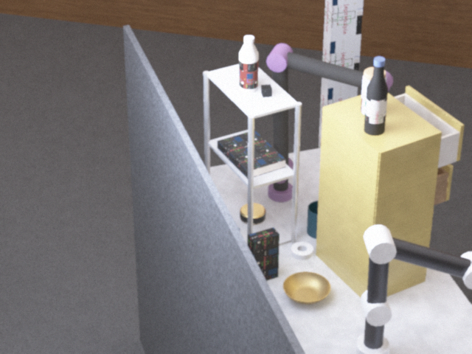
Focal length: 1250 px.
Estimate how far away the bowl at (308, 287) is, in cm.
380.3
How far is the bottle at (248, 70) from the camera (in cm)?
389.8
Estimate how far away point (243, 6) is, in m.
6.62
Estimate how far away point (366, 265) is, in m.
3.72
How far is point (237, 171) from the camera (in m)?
3.90
